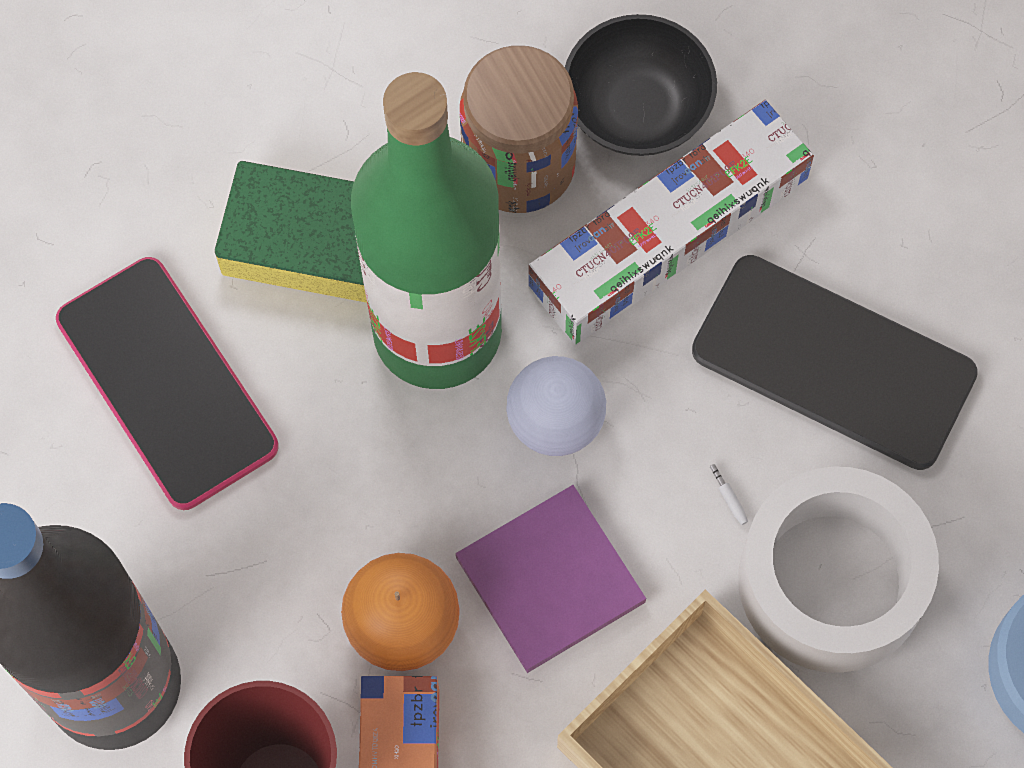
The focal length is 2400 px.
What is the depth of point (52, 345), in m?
1.403
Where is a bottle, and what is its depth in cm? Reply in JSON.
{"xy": [81, 635], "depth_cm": 113.5}
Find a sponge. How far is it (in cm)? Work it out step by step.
Pixel: (290, 232)
Edge pixels: (288, 287), (309, 173)
Span in pixels = sqrt((309 - 288)^2 + (287 - 173)^2) = 116 px
Real span: about 6.8 cm
Depth = focal length * real span / span in pixels = 2400 * 6.8 / 116 = 140.7 cm
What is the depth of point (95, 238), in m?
1.426
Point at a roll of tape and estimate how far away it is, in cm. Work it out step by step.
Pixel: (861, 507)
Edge pixels: (784, 656), (889, 481)
Span in pixels = sqrt((889 - 784)^2 + (656 - 481)^2) = 204 px
Real span: about 11.3 cm
Depth = focal length * real span / span in pixels = 2400 * 11.3 / 204 = 132.9 cm
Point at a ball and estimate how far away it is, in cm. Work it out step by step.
Pixel: (556, 406)
Edge pixels: (556, 356), (556, 455)
Span in pixels = 455 - 356 = 99 px
Real span: about 5.6 cm
Depth = focal length * real span / span in pixels = 2400 * 5.6 / 99 = 135.8 cm
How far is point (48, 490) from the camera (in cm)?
137.4
